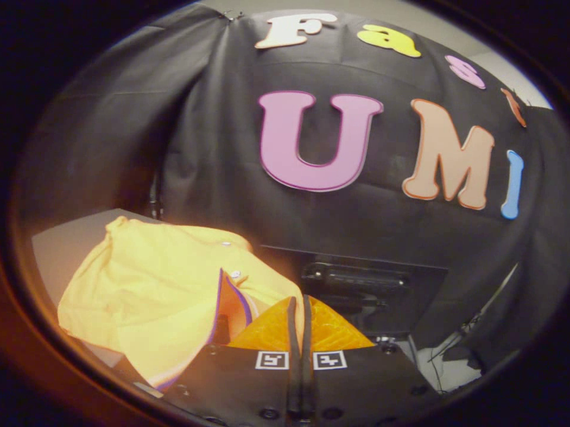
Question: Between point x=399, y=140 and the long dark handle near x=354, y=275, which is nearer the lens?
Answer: the long dark handle near x=354, y=275

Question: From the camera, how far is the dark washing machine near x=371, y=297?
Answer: approx. 284 mm

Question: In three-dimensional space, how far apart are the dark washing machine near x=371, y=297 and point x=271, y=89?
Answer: approx. 613 mm

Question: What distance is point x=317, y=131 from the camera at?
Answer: approx. 431 mm

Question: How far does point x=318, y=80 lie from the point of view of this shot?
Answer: approx. 388 mm

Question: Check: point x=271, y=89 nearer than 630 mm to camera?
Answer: yes

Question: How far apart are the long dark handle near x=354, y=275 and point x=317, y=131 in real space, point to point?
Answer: approx. 375 mm

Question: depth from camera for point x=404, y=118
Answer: approx. 348 mm

